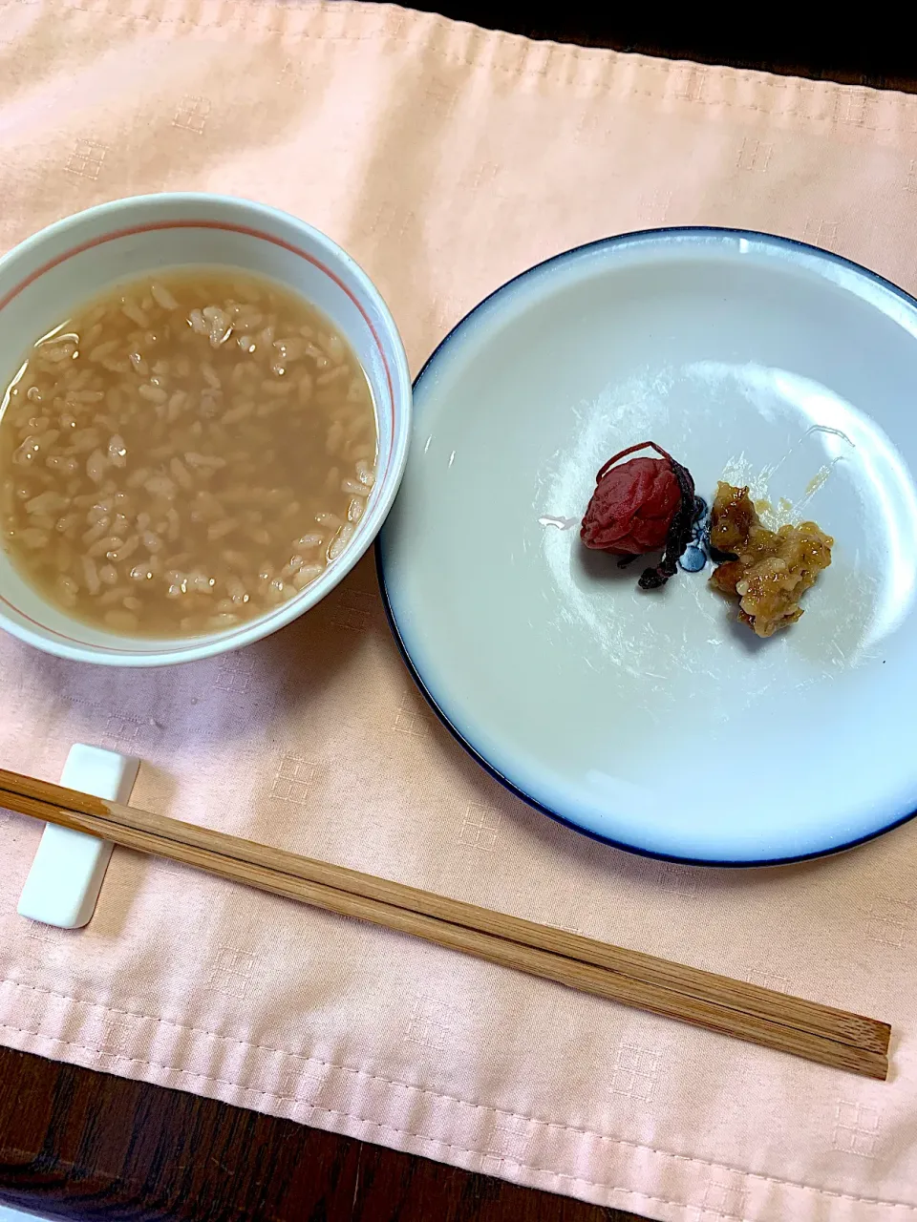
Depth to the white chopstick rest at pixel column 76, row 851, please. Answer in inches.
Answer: 12.9 in
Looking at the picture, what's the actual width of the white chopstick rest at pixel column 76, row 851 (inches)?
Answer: 0.7 in
